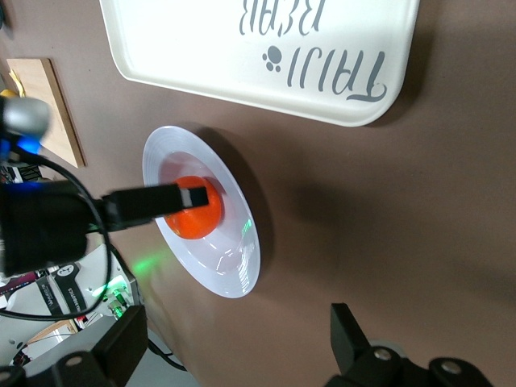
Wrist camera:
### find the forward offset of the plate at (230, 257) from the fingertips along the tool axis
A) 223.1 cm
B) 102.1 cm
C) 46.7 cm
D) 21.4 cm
D

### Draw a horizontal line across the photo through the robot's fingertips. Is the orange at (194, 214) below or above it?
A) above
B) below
A

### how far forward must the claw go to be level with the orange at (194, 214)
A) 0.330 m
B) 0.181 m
B

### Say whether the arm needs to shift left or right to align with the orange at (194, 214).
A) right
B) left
B

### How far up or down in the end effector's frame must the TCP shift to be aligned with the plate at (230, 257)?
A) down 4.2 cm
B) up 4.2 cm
A

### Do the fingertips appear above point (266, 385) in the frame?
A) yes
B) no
A

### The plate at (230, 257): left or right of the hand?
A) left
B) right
A

